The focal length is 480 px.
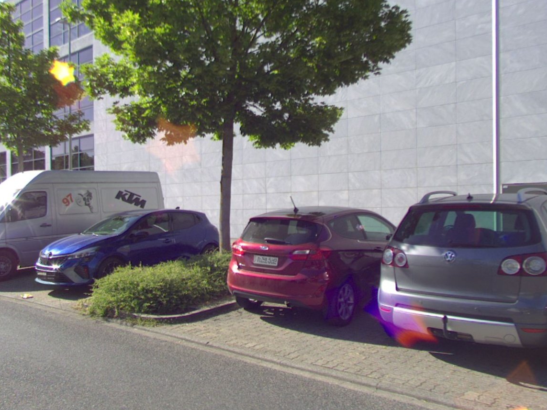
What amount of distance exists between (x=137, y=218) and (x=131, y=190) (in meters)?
3.69

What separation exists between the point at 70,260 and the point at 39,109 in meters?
6.84

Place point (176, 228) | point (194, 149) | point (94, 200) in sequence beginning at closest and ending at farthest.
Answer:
point (176, 228) < point (94, 200) < point (194, 149)

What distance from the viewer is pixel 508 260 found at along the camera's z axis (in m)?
4.46

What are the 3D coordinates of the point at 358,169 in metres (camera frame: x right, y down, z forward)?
(2.80, -1.16, 16.31)

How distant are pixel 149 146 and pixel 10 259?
13188 millimetres

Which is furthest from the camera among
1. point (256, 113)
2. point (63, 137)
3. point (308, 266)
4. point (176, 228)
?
point (63, 137)

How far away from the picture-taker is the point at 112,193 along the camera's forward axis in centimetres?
1191

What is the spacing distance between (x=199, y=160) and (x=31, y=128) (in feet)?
28.3

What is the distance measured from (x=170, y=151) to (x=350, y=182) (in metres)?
9.06

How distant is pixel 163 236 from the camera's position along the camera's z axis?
928cm

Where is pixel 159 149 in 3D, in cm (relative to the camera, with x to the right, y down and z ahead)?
(-537, -255, 2203)

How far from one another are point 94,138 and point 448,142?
59.5ft

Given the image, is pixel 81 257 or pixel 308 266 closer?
pixel 308 266

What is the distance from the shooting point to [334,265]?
587 cm

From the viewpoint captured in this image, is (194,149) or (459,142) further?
(194,149)

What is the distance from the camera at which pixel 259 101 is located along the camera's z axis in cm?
871

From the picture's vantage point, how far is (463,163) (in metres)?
14.5

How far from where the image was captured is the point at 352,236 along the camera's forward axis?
250 inches

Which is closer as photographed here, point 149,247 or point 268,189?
point 149,247

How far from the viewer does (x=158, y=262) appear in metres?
7.45

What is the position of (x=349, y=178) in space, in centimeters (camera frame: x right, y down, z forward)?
(254, -86, 1653)

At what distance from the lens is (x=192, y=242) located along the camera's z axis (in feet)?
32.6
